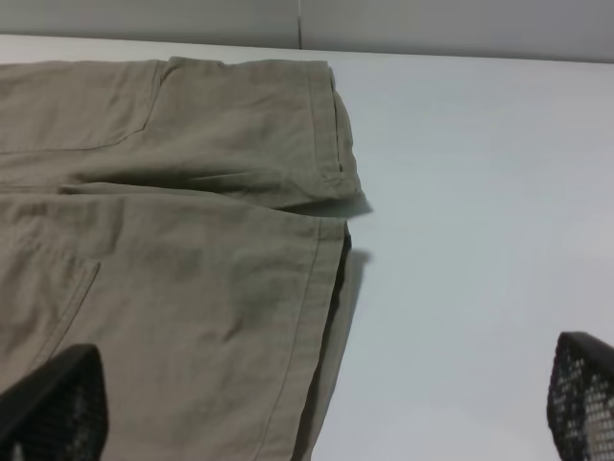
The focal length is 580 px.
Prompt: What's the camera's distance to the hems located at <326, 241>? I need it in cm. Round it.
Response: 45cm

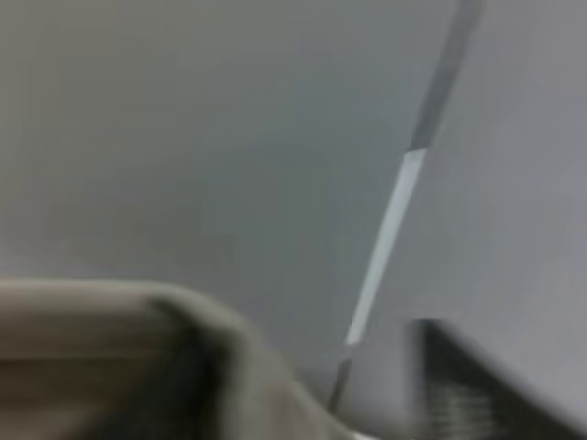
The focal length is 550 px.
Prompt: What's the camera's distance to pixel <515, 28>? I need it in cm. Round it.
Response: 23cm

